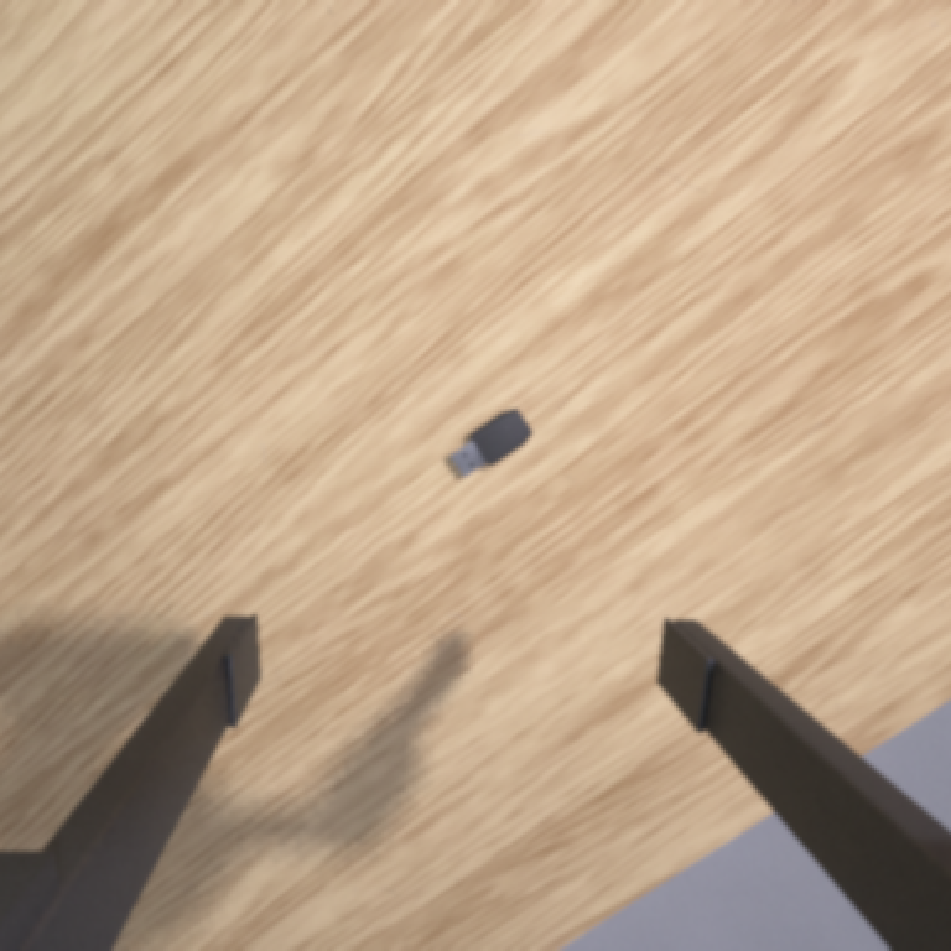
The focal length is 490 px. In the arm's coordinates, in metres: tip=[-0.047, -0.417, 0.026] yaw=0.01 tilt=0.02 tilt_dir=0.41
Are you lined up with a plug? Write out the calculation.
Plug: pixel (491, 442)
Spot straight below the gripper: (432, 529)
Error right in the image ≈ 0.024 m
Error up in the image ≈ 0.042 m
Image right, in the arm's axes = (cos(yaw), sin(yaw)) = (cos(0.01), sin(0.01)) = (1.000, 0.010)
Image up, in the arm's axes = (-sin(yaw), cos(yaw)) = (-0.010, 1.000)
Move = error right · image right + error up · image up = 0.024 · (1.000, 0.010) + 0.042 · (-0.010, 1.000) = (0.024, 0.042) m
Target = tip + move = (-0.047, -0.417) + (0.024, 0.042) = (-0.023, -0.375) m
Distance to move = √(0.024² + 0.042²) = 0.048 m
Lined up (within 0.02 m)? 0.048 ≥ 0.02, so no
